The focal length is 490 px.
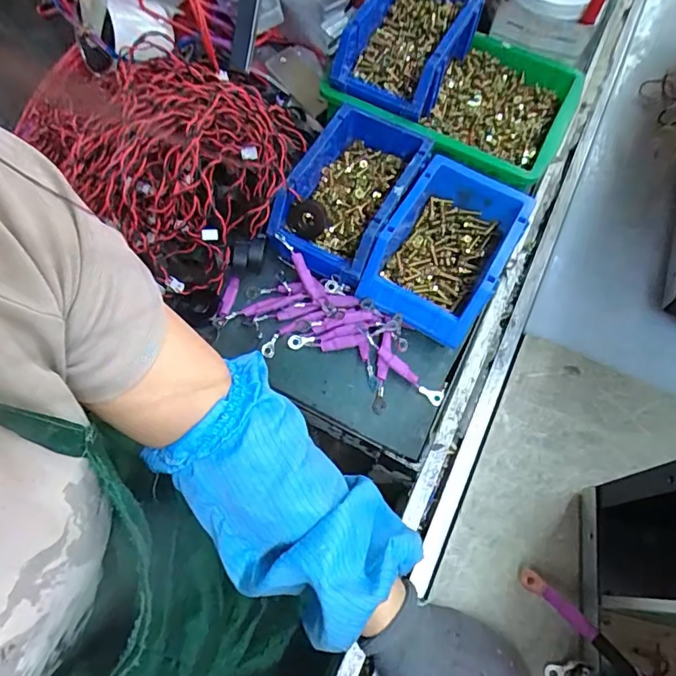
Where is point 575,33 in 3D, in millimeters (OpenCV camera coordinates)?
(261, -335, 543)

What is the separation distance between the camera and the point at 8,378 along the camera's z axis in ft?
0.697

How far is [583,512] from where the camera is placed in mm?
418

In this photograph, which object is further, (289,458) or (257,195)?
(257,195)

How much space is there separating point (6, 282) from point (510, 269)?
46.7 cm

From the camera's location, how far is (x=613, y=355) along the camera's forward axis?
0.533 metres

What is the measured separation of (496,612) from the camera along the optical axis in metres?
0.394

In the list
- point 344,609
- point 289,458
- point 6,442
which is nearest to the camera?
point 6,442

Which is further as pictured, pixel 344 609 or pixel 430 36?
pixel 430 36

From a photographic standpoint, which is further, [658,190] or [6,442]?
[658,190]

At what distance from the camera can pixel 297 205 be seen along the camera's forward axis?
0.463 meters

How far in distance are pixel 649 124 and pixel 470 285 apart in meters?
0.428

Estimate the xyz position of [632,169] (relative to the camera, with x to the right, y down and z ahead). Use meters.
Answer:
(0.369, -0.211, 0.619)

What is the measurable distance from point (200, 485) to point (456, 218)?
13.82 inches

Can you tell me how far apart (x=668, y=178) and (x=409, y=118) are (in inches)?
13.06

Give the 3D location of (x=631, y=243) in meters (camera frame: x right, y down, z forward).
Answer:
(0.337, -0.109, 0.567)

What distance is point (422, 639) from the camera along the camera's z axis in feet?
1.108

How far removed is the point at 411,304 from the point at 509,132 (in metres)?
0.241

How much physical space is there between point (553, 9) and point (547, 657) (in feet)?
2.056

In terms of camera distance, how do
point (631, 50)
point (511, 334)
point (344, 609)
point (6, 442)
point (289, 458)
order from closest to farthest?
1. point (6, 442)
2. point (344, 609)
3. point (289, 458)
4. point (511, 334)
5. point (631, 50)

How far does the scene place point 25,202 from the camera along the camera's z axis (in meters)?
0.215

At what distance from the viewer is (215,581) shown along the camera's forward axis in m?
0.428

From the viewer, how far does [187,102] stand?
405 millimetres
